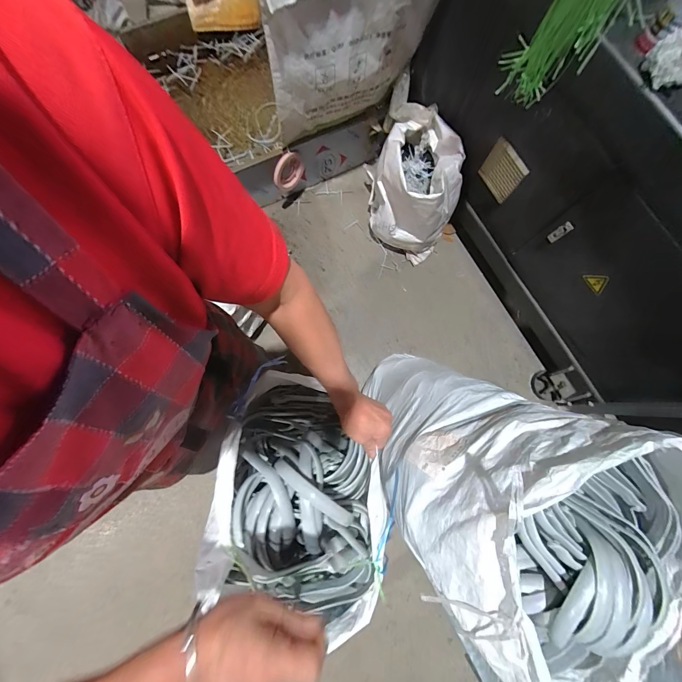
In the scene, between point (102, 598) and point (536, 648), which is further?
point (102, 598)

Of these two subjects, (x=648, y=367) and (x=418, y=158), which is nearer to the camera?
(x=648, y=367)

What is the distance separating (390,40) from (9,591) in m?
2.24

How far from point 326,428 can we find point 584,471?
39.7 cm

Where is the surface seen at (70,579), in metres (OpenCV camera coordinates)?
(-0.965, 0.853, 1.082)

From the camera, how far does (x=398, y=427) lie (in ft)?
2.51

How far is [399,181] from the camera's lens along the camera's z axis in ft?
3.35

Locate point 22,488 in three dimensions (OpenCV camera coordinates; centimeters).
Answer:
(-15.8, 7.3, 15.0)

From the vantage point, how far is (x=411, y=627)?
108.9 centimetres

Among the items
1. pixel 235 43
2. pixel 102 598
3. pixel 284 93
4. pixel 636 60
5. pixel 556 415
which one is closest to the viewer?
pixel 556 415

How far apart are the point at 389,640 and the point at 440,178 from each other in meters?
1.63

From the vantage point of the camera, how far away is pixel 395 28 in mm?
867

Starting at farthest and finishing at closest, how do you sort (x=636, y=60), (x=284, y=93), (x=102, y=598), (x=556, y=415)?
(x=102, y=598)
(x=284, y=93)
(x=636, y=60)
(x=556, y=415)

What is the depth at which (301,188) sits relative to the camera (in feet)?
4.62

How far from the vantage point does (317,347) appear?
0.38 m

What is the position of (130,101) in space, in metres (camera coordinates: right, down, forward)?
(-0.101, -0.115, 0.146)

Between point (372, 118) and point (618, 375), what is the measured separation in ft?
4.27

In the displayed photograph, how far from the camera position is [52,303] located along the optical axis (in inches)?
5.73

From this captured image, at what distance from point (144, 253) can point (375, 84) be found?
1.21m

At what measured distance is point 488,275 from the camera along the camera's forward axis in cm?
130.3

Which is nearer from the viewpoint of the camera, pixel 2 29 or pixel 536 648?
pixel 2 29

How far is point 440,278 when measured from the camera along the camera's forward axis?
1.37 metres

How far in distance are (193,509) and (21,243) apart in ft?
4.11
